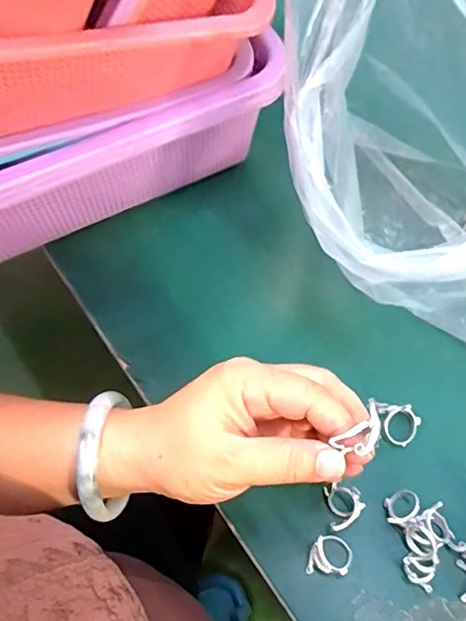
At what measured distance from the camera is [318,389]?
245mm

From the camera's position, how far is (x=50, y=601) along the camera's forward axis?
0.20m

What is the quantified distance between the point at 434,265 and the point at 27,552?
0.24 meters

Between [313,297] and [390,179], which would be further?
[390,179]

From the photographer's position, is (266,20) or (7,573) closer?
(7,573)

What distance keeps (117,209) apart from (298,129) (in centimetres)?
18.0

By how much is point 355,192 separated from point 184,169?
0.428 ft

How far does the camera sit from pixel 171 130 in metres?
0.39

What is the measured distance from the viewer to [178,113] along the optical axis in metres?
0.39

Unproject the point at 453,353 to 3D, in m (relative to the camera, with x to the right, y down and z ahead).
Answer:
(0.166, 0.033, 0.383)

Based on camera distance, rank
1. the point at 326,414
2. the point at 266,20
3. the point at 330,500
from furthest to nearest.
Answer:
the point at 266,20 → the point at 330,500 → the point at 326,414

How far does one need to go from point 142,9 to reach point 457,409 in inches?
12.25

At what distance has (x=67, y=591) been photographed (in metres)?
0.21

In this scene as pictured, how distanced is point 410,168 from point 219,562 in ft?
2.67

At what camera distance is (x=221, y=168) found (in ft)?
1.57

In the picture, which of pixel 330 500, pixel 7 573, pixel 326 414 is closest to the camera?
pixel 7 573

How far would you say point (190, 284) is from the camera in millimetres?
423

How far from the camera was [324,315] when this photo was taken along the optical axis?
402 millimetres

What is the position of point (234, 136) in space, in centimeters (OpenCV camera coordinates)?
(0.6, -12.1, 43.5)

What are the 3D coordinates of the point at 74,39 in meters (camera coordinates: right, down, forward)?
(-0.077, -0.132, 0.326)

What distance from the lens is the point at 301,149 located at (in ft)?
1.04

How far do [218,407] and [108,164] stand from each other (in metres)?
0.20

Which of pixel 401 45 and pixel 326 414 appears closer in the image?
pixel 326 414
